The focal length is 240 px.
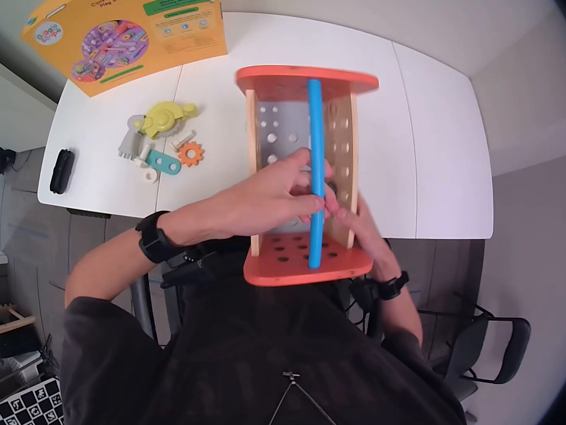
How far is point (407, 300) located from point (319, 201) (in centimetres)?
28.0

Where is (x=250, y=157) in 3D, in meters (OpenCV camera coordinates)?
(-0.040, -0.069, 0.297)

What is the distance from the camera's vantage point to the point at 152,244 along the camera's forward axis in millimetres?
216

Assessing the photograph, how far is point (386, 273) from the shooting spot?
37.4 cm

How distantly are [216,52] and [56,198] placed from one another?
566mm

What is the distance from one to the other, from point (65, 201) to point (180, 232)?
0.49 metres

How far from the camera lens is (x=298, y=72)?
217mm

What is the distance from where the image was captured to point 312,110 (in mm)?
250

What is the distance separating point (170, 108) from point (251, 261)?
0.36 metres

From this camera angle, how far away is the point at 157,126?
0.43 m

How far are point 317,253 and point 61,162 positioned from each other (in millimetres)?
632

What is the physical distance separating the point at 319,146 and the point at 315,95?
59 millimetres

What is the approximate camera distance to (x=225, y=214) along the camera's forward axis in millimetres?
215

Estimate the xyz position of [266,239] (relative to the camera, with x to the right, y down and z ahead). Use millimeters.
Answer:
(-26, 44, 388)

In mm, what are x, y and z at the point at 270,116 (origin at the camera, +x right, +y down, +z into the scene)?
(-17, -156, 370)

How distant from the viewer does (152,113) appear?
423 millimetres

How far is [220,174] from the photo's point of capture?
0.48 m

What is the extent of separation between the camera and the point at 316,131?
0.26m

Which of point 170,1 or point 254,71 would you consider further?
point 170,1
